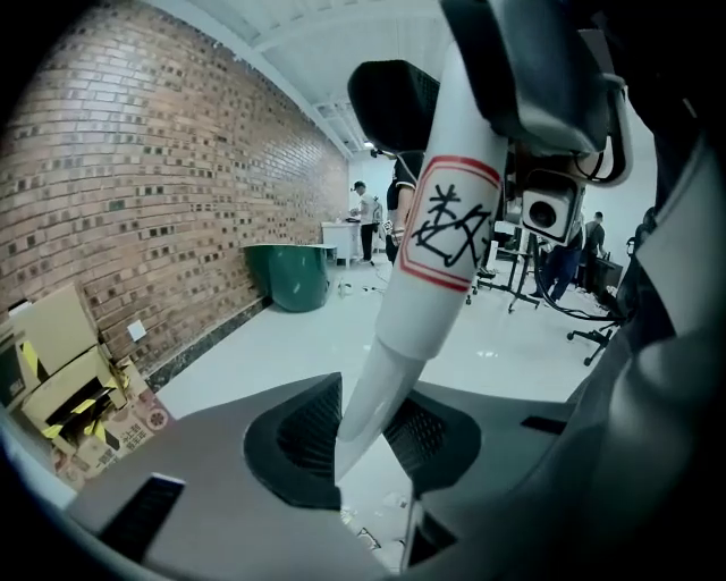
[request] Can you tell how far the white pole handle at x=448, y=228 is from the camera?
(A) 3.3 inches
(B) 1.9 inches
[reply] B
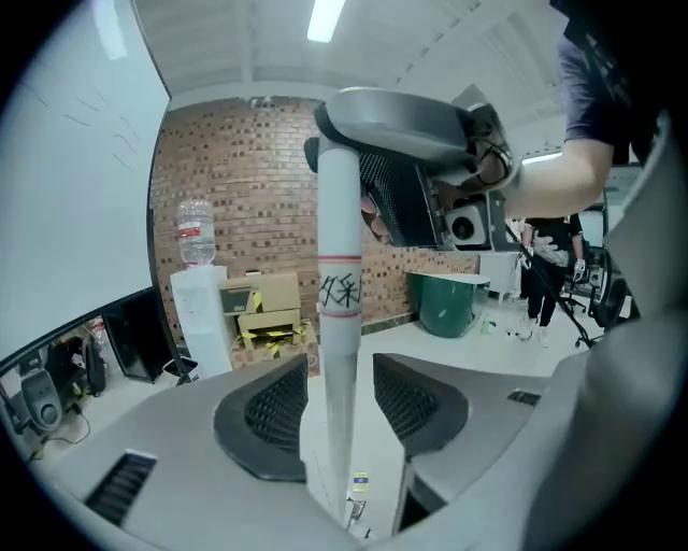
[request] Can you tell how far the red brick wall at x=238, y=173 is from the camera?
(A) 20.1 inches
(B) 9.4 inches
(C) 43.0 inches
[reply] C
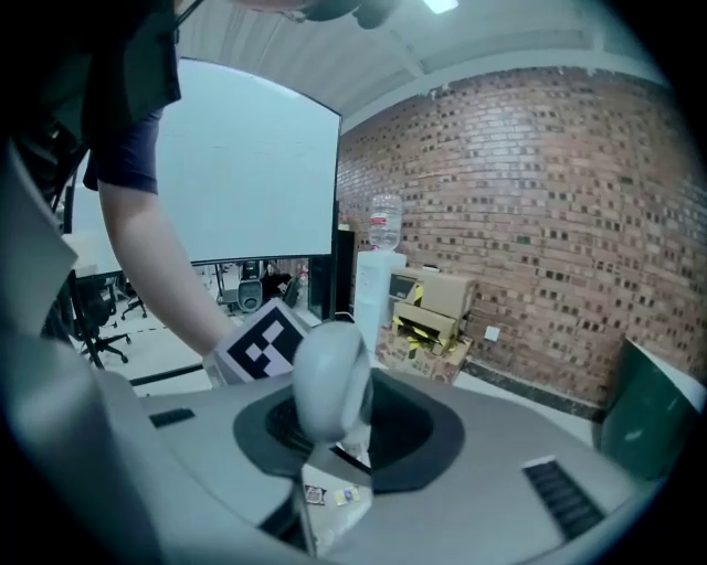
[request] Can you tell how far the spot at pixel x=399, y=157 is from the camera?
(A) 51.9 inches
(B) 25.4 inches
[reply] A
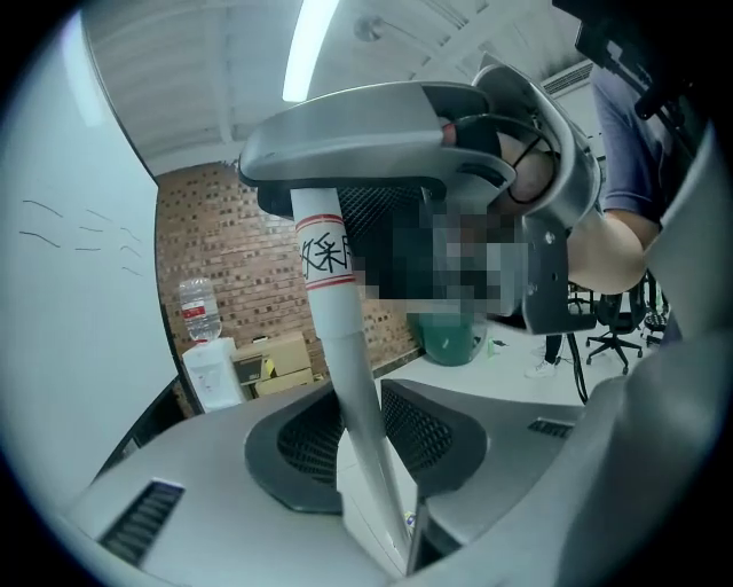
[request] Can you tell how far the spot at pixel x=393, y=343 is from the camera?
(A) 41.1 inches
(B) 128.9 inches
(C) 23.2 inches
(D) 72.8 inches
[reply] D
